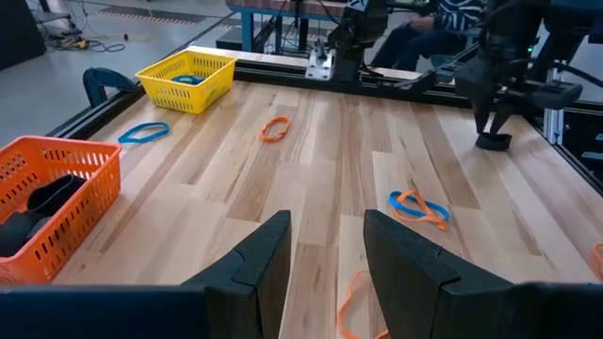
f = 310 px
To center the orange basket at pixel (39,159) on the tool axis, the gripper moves 12.0 inches left and 1.8 inches down.
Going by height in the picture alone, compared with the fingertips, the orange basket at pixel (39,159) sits higher.
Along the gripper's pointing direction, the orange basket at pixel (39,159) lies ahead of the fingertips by 8.8 inches.
